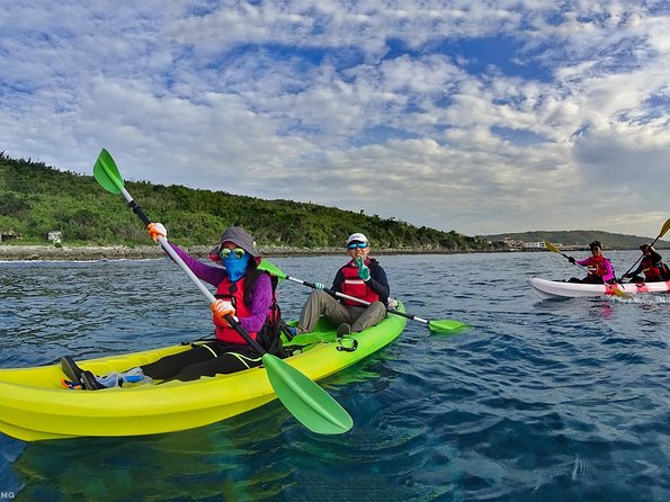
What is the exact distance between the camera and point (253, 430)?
3.54 m

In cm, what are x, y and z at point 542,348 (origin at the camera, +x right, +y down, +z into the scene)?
(270, 127, 603)

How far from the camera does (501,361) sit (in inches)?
215

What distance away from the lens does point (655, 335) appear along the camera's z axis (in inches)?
263

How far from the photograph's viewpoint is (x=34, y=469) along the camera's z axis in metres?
2.86

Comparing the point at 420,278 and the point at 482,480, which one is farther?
the point at 420,278

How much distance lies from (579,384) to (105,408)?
423 cm

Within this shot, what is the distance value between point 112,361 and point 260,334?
135 centimetres

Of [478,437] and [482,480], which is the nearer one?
[482,480]

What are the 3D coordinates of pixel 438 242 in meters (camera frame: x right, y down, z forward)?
(14.28, -1.14, 63.54)

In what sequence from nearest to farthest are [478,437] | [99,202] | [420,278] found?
[478,437], [420,278], [99,202]

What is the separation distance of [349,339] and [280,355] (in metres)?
0.99

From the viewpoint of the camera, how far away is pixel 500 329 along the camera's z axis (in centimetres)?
738

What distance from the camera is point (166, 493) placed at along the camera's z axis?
8.61 ft

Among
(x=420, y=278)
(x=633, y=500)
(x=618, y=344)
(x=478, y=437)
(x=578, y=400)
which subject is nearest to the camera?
(x=633, y=500)

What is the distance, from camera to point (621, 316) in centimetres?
835

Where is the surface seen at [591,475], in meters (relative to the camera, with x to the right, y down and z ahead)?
(1.58, 1.39, 2.86)

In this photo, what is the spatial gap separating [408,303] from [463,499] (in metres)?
8.34

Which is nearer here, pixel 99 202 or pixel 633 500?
pixel 633 500

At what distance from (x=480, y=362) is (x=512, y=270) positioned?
19352mm

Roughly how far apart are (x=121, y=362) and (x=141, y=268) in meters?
17.8

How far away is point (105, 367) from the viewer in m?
4.01

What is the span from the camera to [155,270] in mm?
19575
